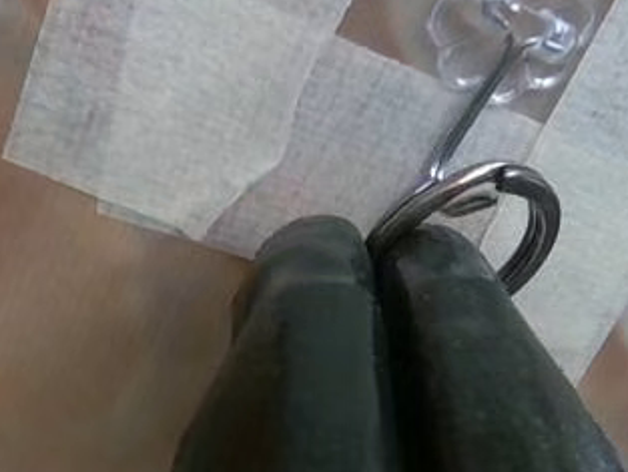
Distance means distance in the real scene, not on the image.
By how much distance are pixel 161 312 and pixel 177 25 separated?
4.2 centimetres

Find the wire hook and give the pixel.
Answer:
[476, 101]

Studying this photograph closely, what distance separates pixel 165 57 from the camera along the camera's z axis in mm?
97

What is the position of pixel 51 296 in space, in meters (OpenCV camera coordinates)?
(-0.036, 0.008, 0.110)

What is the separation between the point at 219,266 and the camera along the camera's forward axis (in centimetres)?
11.4

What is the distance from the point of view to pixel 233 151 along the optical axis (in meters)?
0.11

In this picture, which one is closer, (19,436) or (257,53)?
(257,53)

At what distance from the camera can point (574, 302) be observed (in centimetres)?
13.2

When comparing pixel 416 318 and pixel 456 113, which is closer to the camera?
pixel 416 318

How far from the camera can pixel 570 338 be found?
13.6 centimetres

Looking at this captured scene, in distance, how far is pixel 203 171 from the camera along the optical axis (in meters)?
0.11

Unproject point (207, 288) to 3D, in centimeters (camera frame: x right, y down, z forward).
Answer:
(-1.5, 0.7, 11.5)

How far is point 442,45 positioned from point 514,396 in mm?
56

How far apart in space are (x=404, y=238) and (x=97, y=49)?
0.05 m

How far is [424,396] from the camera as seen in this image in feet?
0.22

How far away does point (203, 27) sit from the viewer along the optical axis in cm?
9.7

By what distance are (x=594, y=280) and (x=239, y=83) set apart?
0.07 m

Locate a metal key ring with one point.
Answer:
[480,205]
